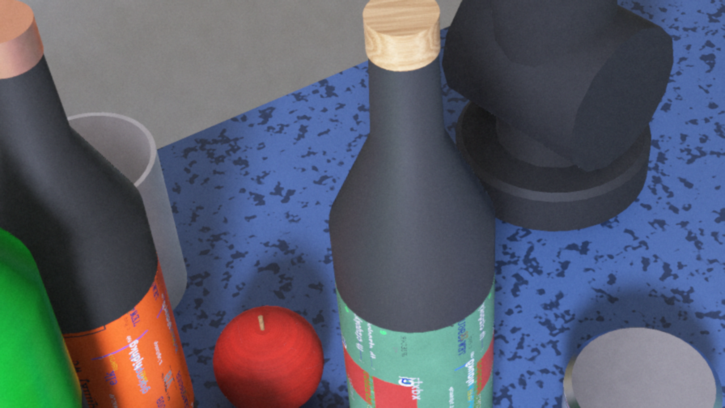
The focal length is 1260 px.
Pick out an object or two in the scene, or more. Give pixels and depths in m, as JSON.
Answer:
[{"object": "bottle", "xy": [413, 234], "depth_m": 0.538}]

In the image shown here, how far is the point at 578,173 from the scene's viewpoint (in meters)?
0.800

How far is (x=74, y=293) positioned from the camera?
0.566m

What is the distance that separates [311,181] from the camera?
861 mm

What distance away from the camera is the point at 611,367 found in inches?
27.26

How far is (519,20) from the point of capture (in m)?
0.725

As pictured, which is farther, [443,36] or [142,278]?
[443,36]

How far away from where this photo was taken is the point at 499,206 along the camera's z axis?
0.810m

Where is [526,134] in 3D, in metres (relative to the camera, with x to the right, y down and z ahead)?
(0.103, -0.044, 0.795)

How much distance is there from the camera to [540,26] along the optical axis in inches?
28.38

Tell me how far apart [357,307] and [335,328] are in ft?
0.644

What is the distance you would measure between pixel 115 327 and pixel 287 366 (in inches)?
5.04

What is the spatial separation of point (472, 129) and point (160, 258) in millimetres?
226

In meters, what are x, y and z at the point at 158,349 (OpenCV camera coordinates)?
(-0.101, 0.072, 0.625)

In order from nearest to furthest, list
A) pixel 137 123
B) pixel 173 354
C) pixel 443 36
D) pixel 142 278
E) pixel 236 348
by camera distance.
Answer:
1. pixel 142 278
2. pixel 173 354
3. pixel 236 348
4. pixel 137 123
5. pixel 443 36

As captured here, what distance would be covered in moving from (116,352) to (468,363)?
16.8cm

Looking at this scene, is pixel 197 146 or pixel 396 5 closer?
pixel 396 5

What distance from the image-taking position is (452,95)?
915mm
